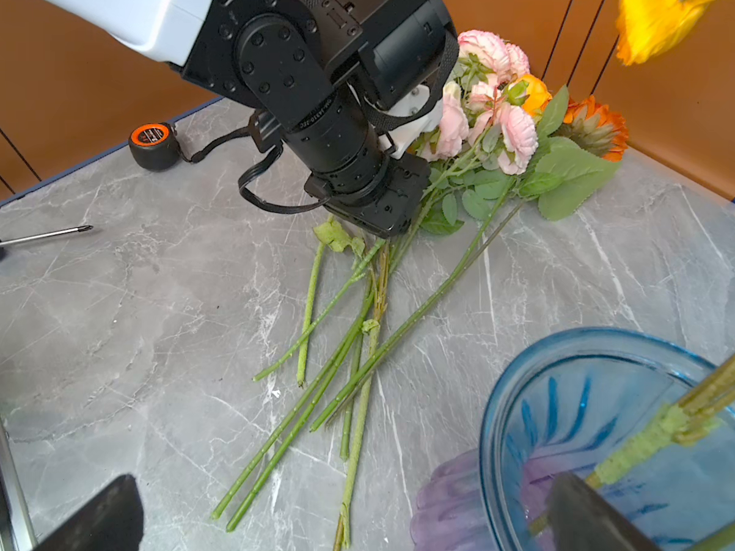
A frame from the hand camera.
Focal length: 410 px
Along the camera's viewing axis, pixel (321, 385) is fourteen inches out.
Pixel (651, 288) is at a depth of seventeen inches.
From the lens, pixel (633, 266) is about eighteen inches away.
Pixel (629, 239) lies at roughly eighteen inches from the camera.
